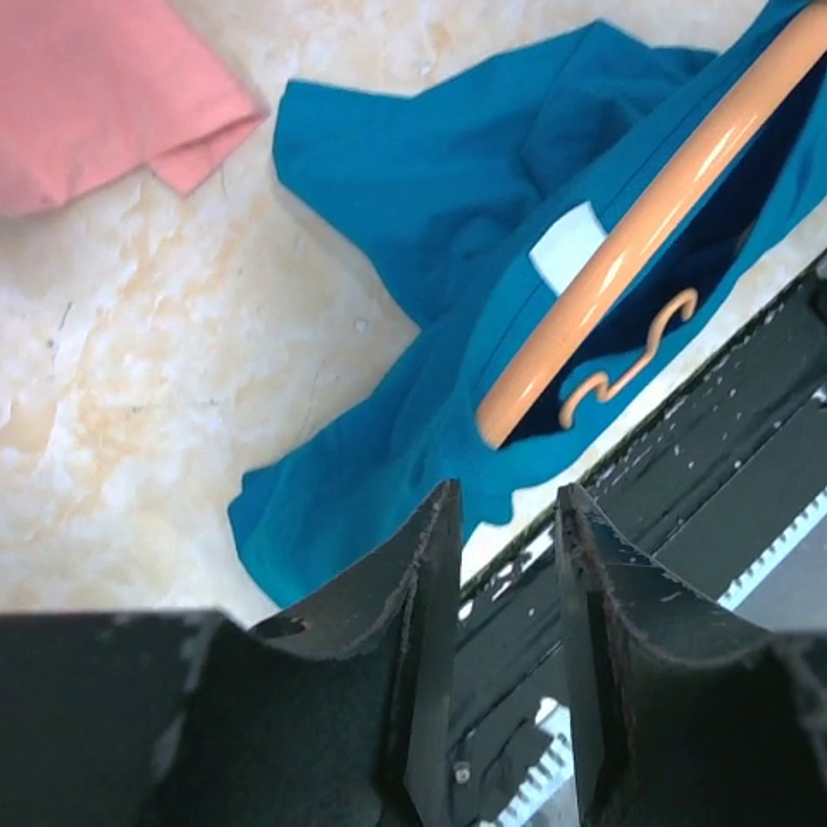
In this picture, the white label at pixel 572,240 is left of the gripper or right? right
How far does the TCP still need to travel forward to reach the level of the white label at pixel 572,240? 9.9 centimeters
